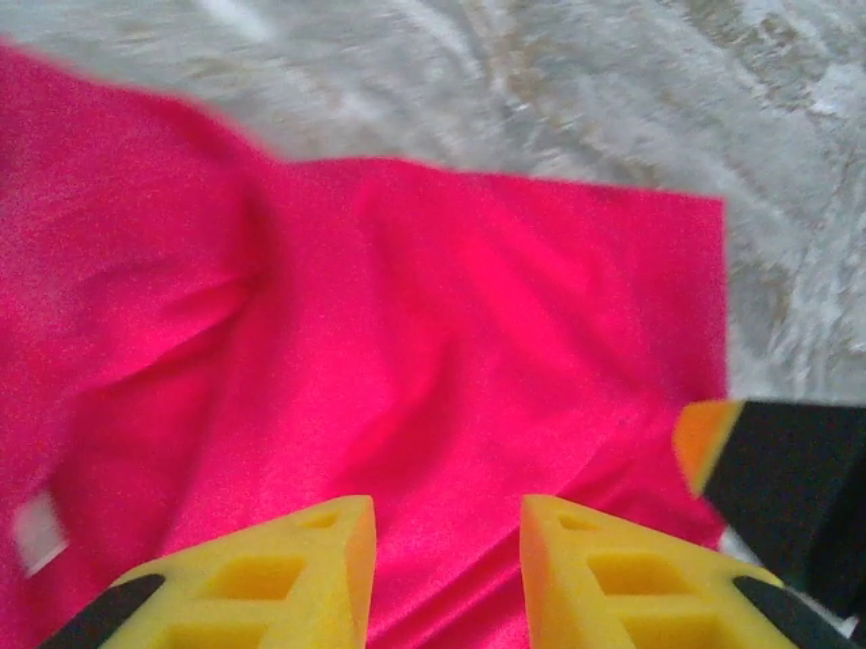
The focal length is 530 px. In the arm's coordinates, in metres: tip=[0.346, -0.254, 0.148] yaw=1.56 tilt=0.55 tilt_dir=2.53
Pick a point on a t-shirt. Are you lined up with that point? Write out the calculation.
T-shirt: at (447, 338)
Going straight down, the gripper lands at: (353, 424)
Error right in the picture ≈ 0.038 m
Error up in the picture ≈ 0.030 m
Picture right, in the arm's axes = (cos(yaw), sin(yaw)) = (cos(1.56), sin(1.56)) = (0.011, 1.000)
Picture up, in the arm's axes = (-sin(yaw), cos(yaw)) = (-1.000, 0.011)
Move = error right × picture right + error up × picture up = 0.038 × (0.011, 1.000) + 0.030 × (-1.000, 0.011) = (-0.030, 0.038) m
New position = tip + move = (0.346, -0.254) + (-0.030, 0.038) = (0.316, -0.216) m
Distance to move = √((-0.030)² + 0.038²) = 0.048 m
Lined up (within 0.02 m)? 0.048 ≥ 0.02, so no
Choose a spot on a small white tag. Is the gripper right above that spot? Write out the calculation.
Small white tag: at (38, 530)
Going straight down, the gripper lands at: (353, 424)
Error right in the picture ≈ -0.095 m
Error up in the picture ≈ -0.025 m
Picture right, in the arm's axes = (cos(yaw), sin(yaw)) = (cos(1.56), sin(1.56)) = (0.011, 1.000)
Picture up, in the arm's axes = (-sin(yaw), cos(yaw)) = (-1.000, 0.011)
Move = error right × picture right + error up × picture up = -0.095 × (0.011, 1.000) + (-0.025) × (-1.000, 0.011) = (0.024, -0.095) m
New position = tip + move = (0.346, -0.254) + (0.024, -0.095) = (0.370, -0.349) m
Distance to move = √(0.024² + (-0.095)²) = 0.098 m
Lined up (within 0.02 m)? 0.098 ≥ 0.02, so no
